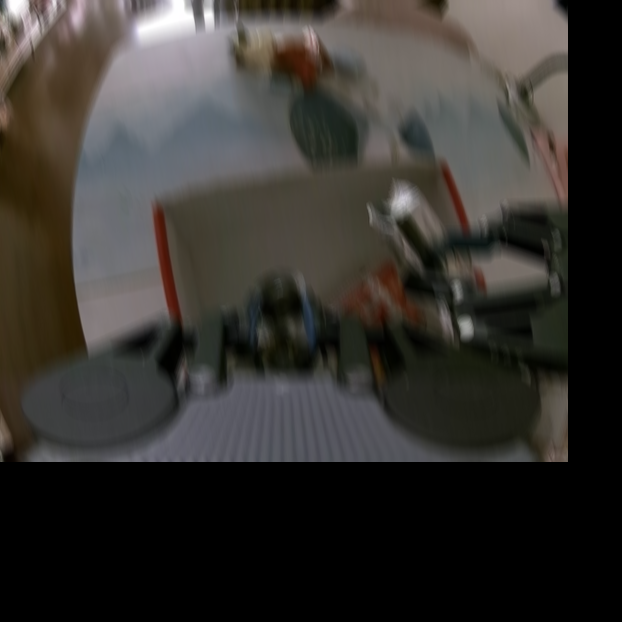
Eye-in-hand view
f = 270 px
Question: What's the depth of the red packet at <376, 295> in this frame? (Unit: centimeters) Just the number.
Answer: 24.1

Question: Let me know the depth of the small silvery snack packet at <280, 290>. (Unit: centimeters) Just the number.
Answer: 14.5

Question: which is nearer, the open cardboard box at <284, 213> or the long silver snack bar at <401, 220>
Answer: long silver snack bar

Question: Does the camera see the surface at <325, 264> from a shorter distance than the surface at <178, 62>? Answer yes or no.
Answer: yes

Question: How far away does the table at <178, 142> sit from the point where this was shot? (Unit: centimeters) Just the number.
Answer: 30.2

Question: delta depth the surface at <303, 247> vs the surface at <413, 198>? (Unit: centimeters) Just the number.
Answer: 12.1

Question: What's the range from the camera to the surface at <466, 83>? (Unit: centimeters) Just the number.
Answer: 45.2

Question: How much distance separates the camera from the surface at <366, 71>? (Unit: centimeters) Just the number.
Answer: 38.9

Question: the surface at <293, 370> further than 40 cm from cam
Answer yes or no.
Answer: no

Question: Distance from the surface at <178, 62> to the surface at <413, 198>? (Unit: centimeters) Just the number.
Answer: 40.4

